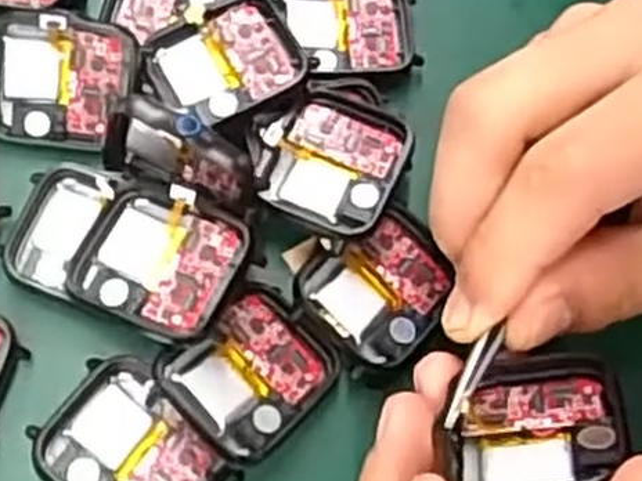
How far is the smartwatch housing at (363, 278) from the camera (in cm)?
26.9
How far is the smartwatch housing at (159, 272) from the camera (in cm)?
25.7
